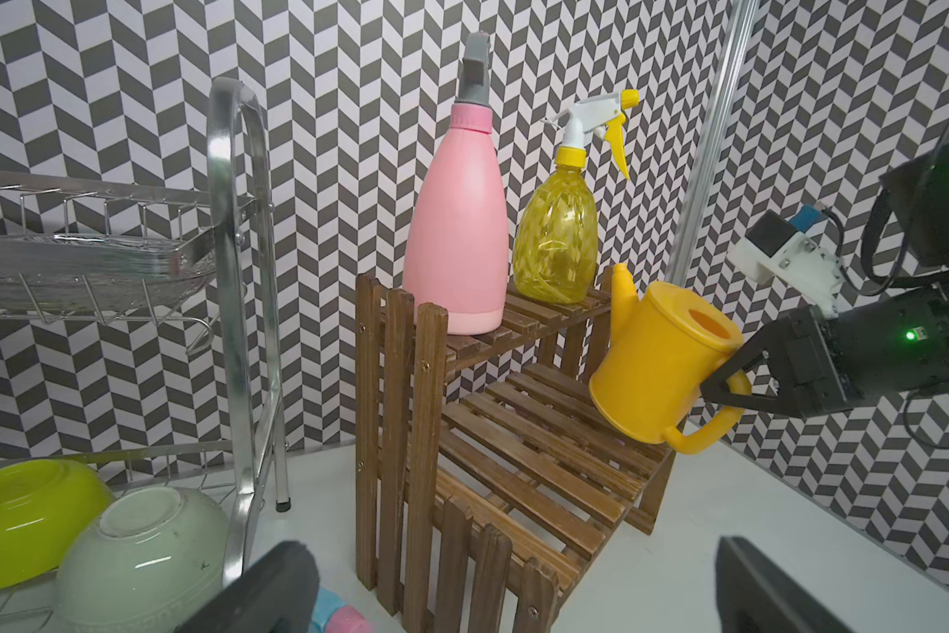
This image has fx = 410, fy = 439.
how far is the hand from the yellow trigger sprayer at [554, 262] at the finger tips
In cm, please. Roughly is fine.
approximately 33 centimetres
How far would my fingertips travel in a straight line to get to the yellow watering can at [676, 339]? In cm, please. Roughly is fine.
approximately 30 centimetres
Measure the gap from the fingertips to the pink spray bottle at [456, 249]. In cm, please. Roughly is fine.
approximately 21 centimetres
